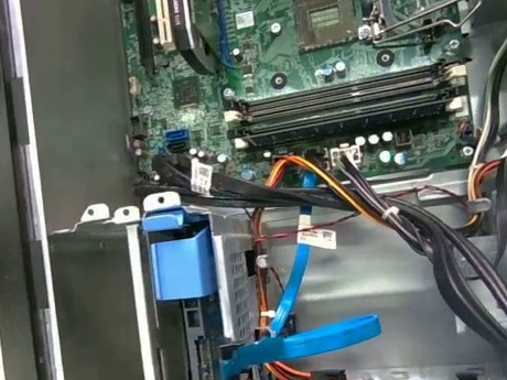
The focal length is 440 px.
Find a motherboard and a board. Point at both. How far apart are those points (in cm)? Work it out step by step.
Motherboard: at (255, 71), depth ≈ 32.5 cm
Board: at (176, 98), depth ≈ 34.1 cm
Difference across the image ≈ 6.2 cm
Depth difference = 34.1 − 32.5 = 1.6 cm
Straight-line distance = √(difference across the image² + depth difference²) = √(6.2² + 1.6²) = 6.4 cm
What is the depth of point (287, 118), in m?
0.314
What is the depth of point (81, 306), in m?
0.252
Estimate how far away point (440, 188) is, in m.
0.295
